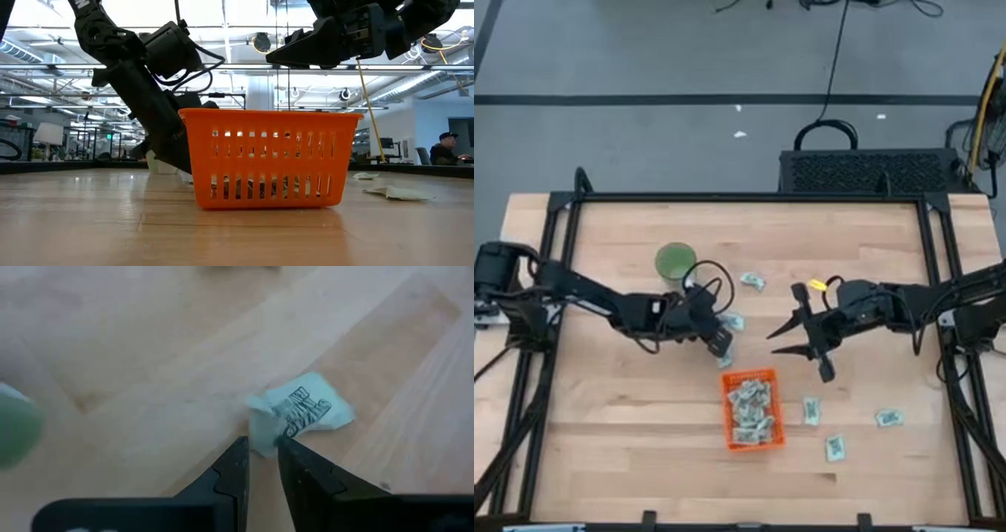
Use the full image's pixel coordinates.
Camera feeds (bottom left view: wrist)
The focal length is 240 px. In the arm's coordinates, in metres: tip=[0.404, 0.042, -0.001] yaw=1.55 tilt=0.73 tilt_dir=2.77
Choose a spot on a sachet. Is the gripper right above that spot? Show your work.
Sachet: pixel (300, 412)
Going straight down, the gripper lands at: (260, 443)
Error right in the image: about 0.020 m
Error up in the image: about 0.015 m
Image right, in the arm's axes = (cos(yaw), sin(yaw)) = (cos(1.55), sin(1.55)) = (0.021, 1.000)
Image up, in the arm's axes = (-sin(yaw), cos(yaw)) = (-1.000, 0.021)
Move = error right * image right + error up * image up = 0.020 * (0.021, 1.000) + 0.015 * (-1.000, 0.021) = (-0.015, 0.020) m
Target = tip + move = (0.404, 0.042) + (-0.015, 0.020) = (0.389, 0.062) m
Distance to move = sqrt((-0.015)^2 + 0.020^2) = 0.025 m
Lined up (within 0.02 m)? 0.025 >= 0.02, so no
